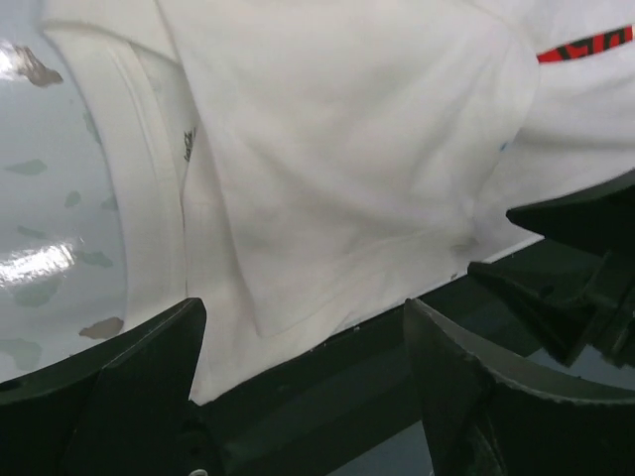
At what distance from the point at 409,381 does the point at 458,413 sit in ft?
0.774

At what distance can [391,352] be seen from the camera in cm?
29.4

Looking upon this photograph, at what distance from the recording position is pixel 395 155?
252mm

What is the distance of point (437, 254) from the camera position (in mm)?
292

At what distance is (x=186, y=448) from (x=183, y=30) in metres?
0.235

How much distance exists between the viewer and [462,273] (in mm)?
310

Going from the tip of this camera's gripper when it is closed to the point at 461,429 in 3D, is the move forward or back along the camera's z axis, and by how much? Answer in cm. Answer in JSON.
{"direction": "back", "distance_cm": 6.0}

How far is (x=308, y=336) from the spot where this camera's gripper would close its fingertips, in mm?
120

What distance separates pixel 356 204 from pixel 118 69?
0.148m

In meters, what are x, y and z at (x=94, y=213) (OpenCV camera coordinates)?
(-0.113, -0.014, 0.188)

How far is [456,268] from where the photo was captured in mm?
305

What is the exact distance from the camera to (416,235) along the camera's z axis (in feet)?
0.915

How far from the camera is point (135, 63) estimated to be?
179mm

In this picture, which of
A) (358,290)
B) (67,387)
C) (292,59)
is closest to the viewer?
(67,387)

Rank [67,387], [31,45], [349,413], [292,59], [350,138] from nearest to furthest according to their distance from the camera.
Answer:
[67,387]
[31,45]
[292,59]
[350,138]
[349,413]

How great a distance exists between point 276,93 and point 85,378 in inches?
6.84

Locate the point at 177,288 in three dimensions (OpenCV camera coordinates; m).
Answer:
(-0.082, 0.026, 0.215)

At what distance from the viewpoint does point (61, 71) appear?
168 mm

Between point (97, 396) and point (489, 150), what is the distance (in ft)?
0.947

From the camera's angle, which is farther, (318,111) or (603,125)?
(603,125)

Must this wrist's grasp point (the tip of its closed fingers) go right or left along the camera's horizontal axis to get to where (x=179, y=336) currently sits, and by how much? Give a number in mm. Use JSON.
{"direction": "left", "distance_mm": 37}

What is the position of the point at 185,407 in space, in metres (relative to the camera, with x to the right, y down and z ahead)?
(-0.045, 0.054, 0.125)

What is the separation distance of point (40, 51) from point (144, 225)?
0.086m

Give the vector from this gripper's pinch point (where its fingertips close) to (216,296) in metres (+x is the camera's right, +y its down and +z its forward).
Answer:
(-0.054, 0.008, 0.078)

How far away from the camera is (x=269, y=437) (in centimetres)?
26.7

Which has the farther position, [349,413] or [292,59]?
[349,413]

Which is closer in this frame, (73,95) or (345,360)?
(73,95)
